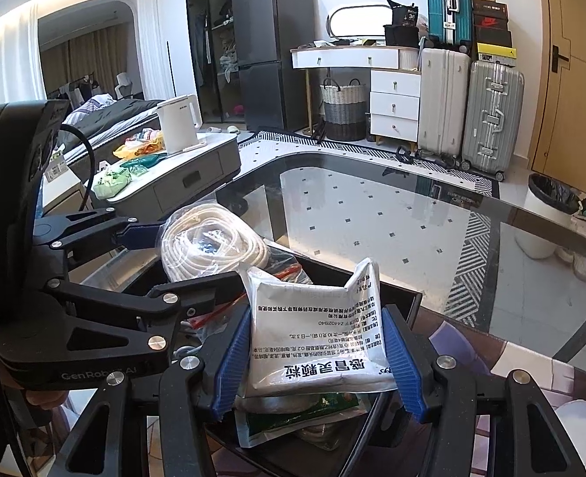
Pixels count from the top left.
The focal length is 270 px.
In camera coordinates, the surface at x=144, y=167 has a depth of 89 centimetres.
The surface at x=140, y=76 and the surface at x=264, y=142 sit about 242 centimetres from each other.
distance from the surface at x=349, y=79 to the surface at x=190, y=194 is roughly 182 centimetres
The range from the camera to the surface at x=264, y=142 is 208 centimetres.
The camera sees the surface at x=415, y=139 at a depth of 159 centimetres.
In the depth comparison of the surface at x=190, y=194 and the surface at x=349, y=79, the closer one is the surface at x=190, y=194.
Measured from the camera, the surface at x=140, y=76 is 271 centimetres away.
